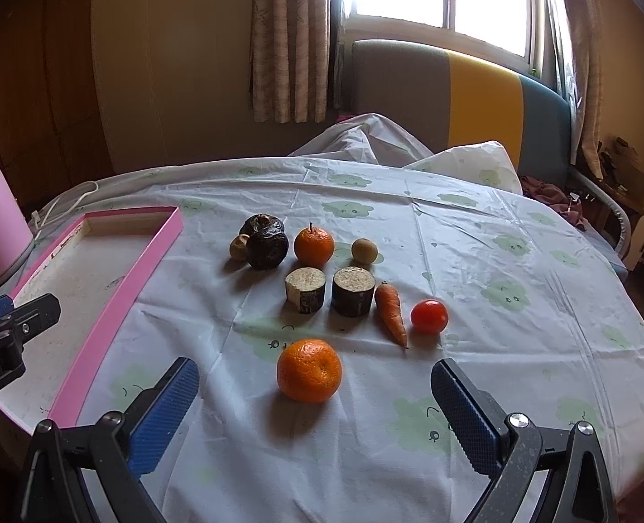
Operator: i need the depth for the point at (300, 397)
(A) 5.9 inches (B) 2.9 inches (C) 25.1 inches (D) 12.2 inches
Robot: A
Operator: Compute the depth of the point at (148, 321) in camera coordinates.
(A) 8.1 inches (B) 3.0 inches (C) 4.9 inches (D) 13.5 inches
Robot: A
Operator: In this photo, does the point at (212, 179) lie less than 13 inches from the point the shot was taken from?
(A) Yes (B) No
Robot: B
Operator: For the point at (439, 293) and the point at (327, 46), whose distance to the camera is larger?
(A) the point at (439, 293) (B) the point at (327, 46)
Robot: B
